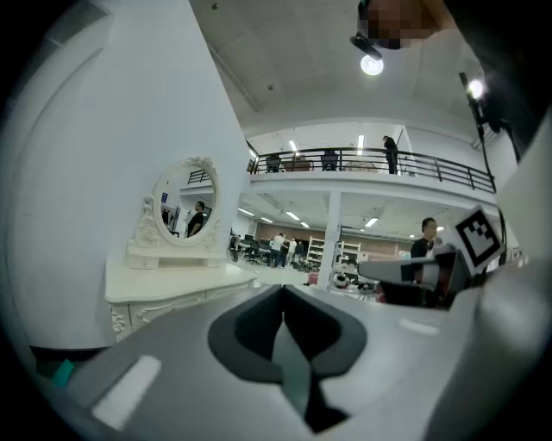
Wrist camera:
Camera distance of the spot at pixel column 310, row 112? 3.5 meters
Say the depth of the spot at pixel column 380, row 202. 3.0 meters
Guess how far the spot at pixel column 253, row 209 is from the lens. 6.1 meters
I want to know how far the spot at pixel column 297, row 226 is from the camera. 7.0 meters
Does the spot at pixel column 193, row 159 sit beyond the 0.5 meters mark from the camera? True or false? True
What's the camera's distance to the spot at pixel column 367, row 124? 3.6 meters
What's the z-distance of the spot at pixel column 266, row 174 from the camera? 3.6 meters
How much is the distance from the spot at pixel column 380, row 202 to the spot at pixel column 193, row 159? 4.1 meters
